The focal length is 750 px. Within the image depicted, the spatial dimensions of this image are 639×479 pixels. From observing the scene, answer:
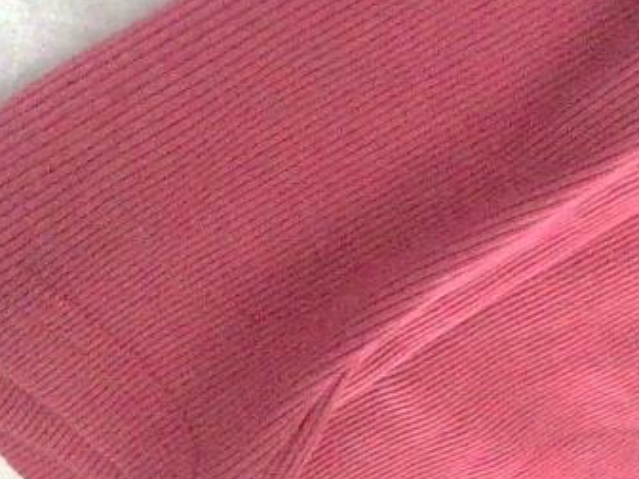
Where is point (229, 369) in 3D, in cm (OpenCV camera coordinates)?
(-1.6, 2.4, 13.6)

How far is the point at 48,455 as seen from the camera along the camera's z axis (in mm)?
134

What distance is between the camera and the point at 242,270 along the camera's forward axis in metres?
0.132

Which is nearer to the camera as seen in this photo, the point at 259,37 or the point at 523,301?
the point at 259,37

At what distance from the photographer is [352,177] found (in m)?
0.128

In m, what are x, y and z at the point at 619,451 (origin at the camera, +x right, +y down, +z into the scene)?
(0.069, 0.049, 0.165)

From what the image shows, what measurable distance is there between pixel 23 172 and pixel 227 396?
0.052 meters

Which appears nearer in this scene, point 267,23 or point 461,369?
point 267,23

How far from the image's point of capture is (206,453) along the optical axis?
13.7 centimetres

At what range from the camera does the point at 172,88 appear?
0.116 m

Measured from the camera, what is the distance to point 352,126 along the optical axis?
0.406ft

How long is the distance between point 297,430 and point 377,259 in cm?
3.6

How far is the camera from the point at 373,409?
14.7 centimetres

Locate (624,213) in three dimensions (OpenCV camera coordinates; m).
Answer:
(0.058, -0.005, 0.139)

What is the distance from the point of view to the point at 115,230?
0.124m

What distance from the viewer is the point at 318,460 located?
150 mm

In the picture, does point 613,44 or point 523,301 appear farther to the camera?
point 523,301

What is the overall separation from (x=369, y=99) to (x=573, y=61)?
0.035 metres

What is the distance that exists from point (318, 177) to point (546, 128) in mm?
40

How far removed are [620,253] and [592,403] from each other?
0.035 meters

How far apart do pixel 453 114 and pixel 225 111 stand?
3.8cm
